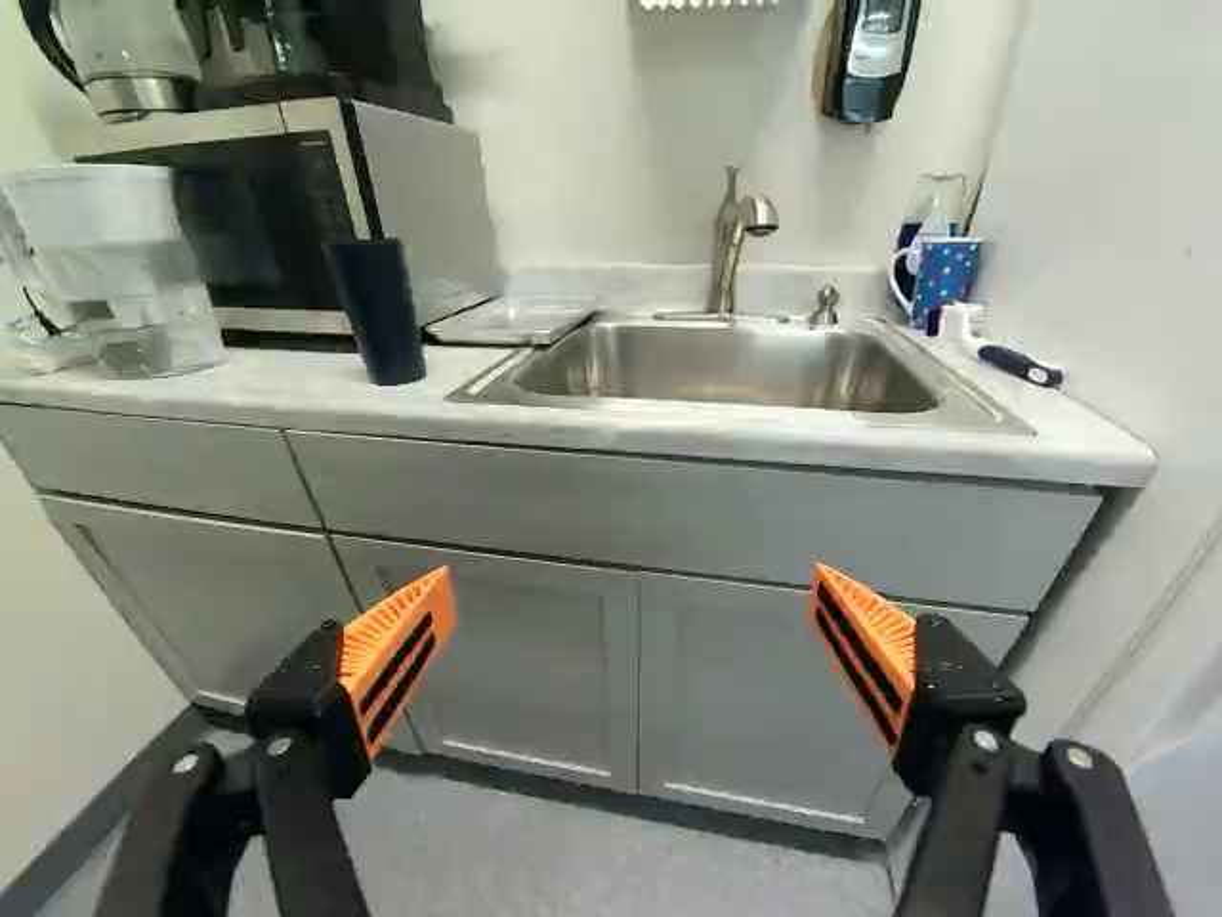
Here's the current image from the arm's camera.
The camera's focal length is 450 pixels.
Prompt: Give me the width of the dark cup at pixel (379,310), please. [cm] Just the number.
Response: 8

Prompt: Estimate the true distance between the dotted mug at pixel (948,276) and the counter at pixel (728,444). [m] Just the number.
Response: 0.58

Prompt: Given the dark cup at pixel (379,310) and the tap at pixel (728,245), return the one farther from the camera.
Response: tap

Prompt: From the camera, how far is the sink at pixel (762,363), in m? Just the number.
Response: 0.86

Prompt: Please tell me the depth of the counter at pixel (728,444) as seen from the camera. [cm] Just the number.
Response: 47

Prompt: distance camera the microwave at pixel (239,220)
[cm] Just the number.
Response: 63

